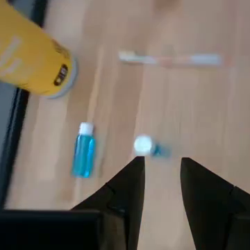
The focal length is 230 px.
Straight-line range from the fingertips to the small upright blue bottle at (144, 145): 15.9 centimetres.
